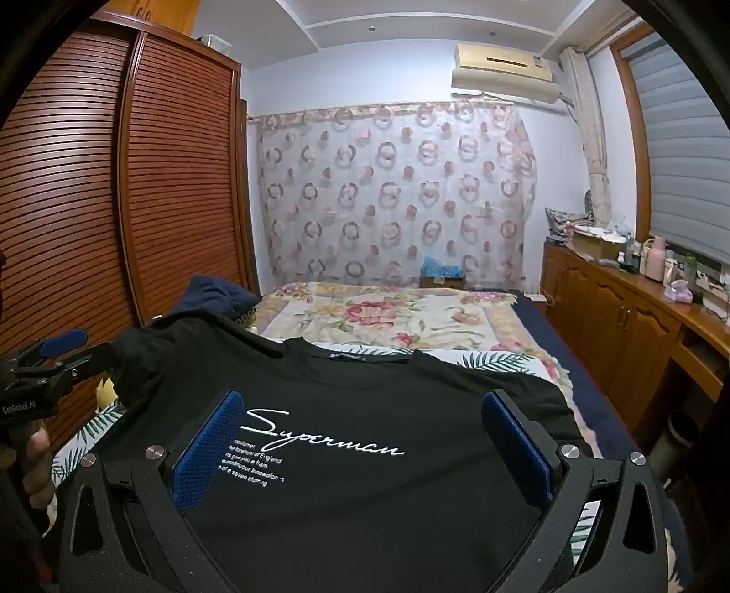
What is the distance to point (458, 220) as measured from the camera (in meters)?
2.04

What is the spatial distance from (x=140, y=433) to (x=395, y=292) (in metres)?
1.46

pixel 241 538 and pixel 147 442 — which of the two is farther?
pixel 147 442

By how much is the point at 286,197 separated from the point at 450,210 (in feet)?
4.38

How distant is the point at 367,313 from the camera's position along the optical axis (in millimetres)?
1343

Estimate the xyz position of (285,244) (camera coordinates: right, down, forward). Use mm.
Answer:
(-663, -574, 2321)

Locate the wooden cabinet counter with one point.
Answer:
(639, 310)

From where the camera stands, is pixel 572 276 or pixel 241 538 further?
pixel 572 276

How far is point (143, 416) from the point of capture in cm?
27.5

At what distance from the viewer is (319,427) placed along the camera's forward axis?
312mm

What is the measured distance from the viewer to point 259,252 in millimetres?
2323

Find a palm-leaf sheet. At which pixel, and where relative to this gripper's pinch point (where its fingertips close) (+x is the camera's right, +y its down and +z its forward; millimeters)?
(502, 361), offset (231, 46, 296)

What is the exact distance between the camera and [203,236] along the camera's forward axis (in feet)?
3.55

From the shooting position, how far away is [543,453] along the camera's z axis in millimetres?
63

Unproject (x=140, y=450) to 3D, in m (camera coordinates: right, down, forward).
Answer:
(-0.278, 0.174, 0.238)

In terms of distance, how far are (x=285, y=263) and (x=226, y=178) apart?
123.2 cm

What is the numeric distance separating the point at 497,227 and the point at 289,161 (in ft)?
5.77

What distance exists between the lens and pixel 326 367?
43.5 centimetres

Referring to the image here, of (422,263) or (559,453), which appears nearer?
(559,453)
